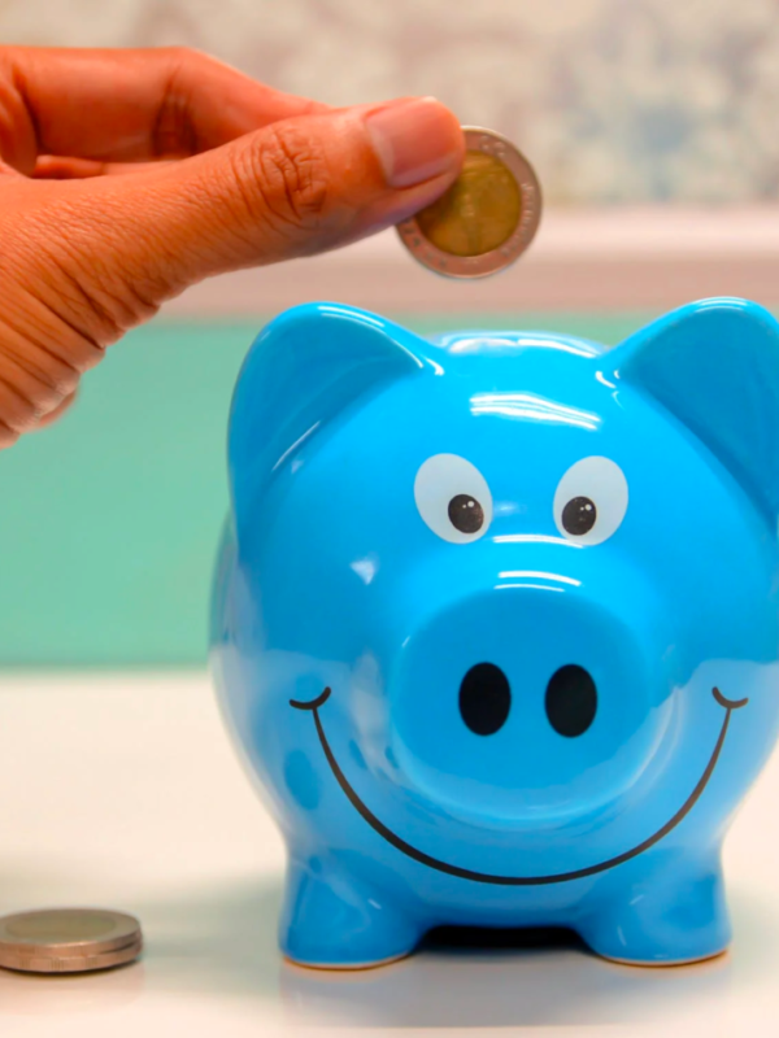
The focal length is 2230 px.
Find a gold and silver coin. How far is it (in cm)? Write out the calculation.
Location: (478, 212)
Opposite edges: (436, 271), (521, 153)
Size in the image = √((521 - 436)² + (271 - 153)²) = 145 px
Physical size ≈ 2.6 cm
Depth = focal length · physical size / size in the image = 2230 · 2.6 / 145 = 40.0 cm
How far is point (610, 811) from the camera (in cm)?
34.8
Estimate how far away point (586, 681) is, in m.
0.336
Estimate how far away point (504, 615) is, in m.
0.334
